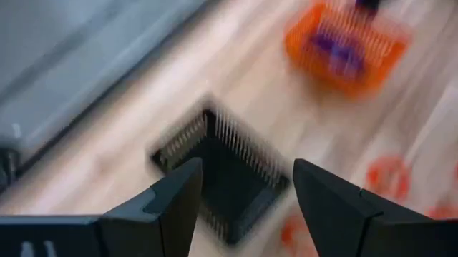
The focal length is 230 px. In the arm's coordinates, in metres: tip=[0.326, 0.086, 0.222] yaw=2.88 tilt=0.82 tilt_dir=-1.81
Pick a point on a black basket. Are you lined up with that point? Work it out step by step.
Black basket: pixel (245, 180)
Where the gripper would land if it went straight down: (243, 220)
Offset right in the image ≈ 0.005 m
Offset up in the image ≈ 0.052 m
Image right, in the arm's axes = (cos(yaw), sin(yaw)) = (cos(2.88), sin(2.88)) = (-0.966, 0.259)
Image up, in the arm's axes = (-sin(yaw), cos(yaw)) = (-0.259, -0.966)
Move = offset right · image right + offset up · image up = 0.005 · (-0.966, 0.259) + 0.052 · (-0.259, -0.966) = (-0.018, -0.049) m
Target = tip + move = (0.326, 0.086) + (-0.018, -0.049) = (0.308, 0.037) m
Length of the move = √((-0.018)² + (-0.049)²) = 0.052 m
Lined up (within 0.02 m)? 0.052 ≥ 0.02, so no
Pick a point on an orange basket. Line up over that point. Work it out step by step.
Orange basket: pixel (346, 46)
Where the gripper would land if it went straight down: (243, 220)
Offset right in the image ≈ 0.166 m
Offset up in the image ≈ 0.247 m
Image right, in the arm's axes = (cos(yaw), sin(yaw)) = (cos(2.88), sin(2.88)) = (-0.966, 0.259)
Image up, in the arm's axes = (-sin(yaw), cos(yaw)) = (-0.259, -0.966)
Move = offset right · image right + offset up · image up = 0.166 · (-0.966, 0.259) + 0.247 · (-0.259, -0.966) = (-0.224, -0.196) m
Target = tip + move = (0.326, 0.086) + (-0.224, -0.196) = (0.102, -0.110) m
Length of the move = √((-0.224)² + (-0.196)²) = 0.298 m
Lined up before moving (within 0.02 m)? 0.298 ≥ 0.02, so no
